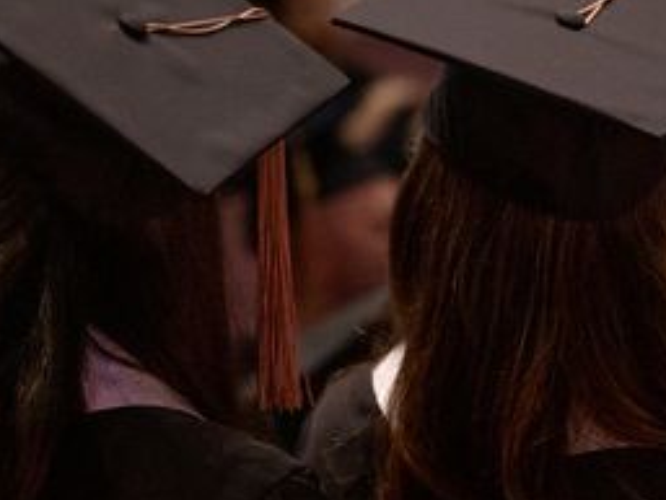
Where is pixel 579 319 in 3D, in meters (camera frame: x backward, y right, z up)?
(-2.11, 0.21, -0.06)

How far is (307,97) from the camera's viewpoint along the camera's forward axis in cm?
203

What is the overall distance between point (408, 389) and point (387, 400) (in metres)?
0.08

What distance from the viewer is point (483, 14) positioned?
2238mm

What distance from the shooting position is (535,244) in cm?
213

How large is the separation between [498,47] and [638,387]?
1.09 ft

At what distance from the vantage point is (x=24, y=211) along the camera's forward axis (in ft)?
6.56

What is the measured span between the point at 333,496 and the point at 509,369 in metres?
0.24

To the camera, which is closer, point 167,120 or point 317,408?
point 167,120

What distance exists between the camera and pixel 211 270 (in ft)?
6.64

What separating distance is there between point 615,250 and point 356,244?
236cm

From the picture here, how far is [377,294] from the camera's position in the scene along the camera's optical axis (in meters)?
4.04

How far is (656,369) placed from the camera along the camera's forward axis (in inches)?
83.0

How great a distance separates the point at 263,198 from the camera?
2.10 meters

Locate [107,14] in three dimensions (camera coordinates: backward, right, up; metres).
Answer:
(-2.06, -0.19, 0.20)

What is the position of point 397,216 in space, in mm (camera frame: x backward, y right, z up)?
(-2220, 60, 31)

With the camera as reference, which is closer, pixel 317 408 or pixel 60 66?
pixel 60 66

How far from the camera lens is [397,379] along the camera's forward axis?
7.24 ft

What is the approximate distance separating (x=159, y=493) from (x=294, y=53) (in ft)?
1.33

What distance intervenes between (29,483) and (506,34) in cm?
62
